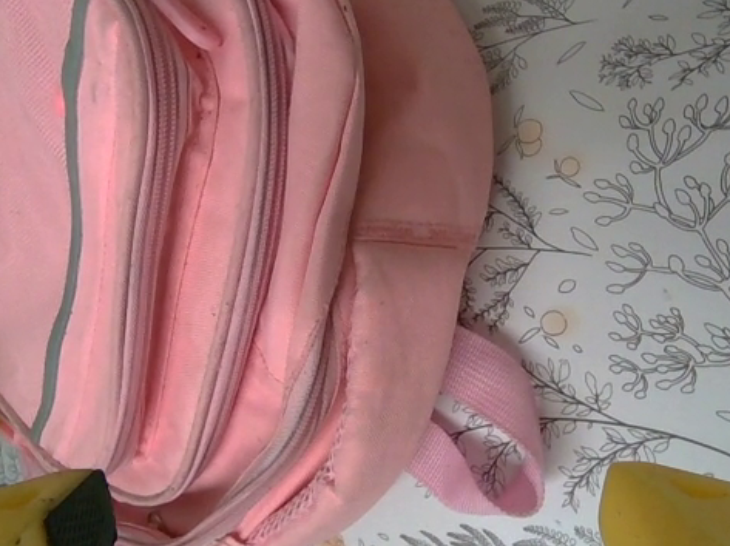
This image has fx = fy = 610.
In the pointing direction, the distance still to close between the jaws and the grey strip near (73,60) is 15.1 centimeters.
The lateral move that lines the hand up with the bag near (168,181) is 6.0 centimeters left.
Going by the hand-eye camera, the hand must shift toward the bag up.
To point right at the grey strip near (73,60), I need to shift 9.6 centimeters left and 4.8 centimeters up.
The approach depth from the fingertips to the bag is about 12.6 centimeters.
